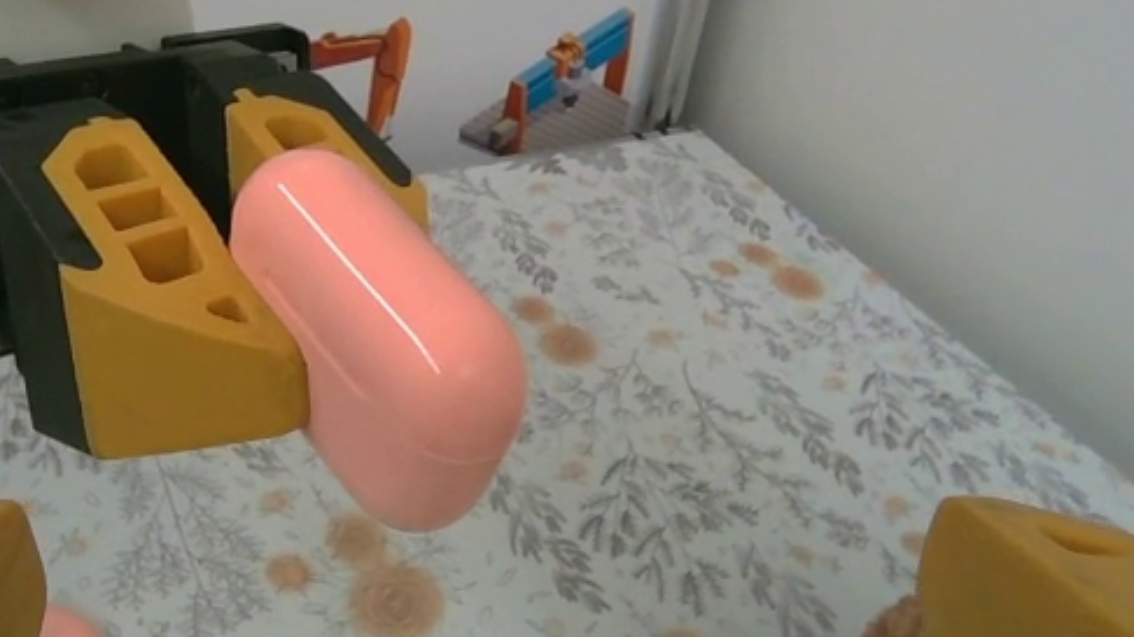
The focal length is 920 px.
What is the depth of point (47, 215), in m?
0.144
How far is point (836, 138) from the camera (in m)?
0.799
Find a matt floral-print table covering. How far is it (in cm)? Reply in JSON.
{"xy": [750, 430], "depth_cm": 56.9}
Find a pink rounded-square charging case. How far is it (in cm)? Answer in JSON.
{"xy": [414, 360], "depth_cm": 12.5}
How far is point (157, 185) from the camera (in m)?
0.156
